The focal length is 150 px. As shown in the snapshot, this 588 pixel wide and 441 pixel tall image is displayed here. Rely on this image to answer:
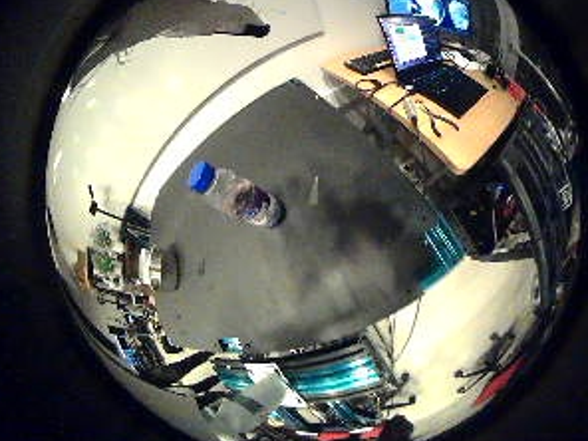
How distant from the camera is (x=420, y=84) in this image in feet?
0.772

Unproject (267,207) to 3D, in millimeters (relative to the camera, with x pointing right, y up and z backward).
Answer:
(-49, 22, -273)

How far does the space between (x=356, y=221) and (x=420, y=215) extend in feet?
0.390

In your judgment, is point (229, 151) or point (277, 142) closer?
point (277, 142)

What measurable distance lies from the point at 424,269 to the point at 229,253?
16.69 inches

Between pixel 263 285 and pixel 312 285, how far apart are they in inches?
4.37

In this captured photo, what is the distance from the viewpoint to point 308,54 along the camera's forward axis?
1.449 ft

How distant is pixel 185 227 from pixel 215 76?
0.663 meters

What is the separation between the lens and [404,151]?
0.902 meters

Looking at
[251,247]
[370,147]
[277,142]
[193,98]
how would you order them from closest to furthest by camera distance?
[370,147] → [251,247] → [277,142] → [193,98]

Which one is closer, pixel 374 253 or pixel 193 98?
pixel 374 253

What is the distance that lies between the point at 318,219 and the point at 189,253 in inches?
17.97

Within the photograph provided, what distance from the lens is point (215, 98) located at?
0.538 metres

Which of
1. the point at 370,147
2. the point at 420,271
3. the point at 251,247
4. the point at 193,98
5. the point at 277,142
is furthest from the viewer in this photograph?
the point at 193,98

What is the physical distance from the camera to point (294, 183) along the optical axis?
1.140 ft

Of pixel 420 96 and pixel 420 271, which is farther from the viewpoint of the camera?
pixel 420 96

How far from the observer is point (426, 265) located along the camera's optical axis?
0.644 ft

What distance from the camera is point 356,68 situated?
35.1 cm

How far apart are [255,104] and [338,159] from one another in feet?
1.840

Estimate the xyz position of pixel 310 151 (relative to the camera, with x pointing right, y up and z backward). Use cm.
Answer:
(4.1, 17.0, -35.0)

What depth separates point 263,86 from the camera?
1.812ft

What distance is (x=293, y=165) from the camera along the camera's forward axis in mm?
364

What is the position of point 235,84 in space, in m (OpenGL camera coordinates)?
(-0.302, 0.617, -0.508)
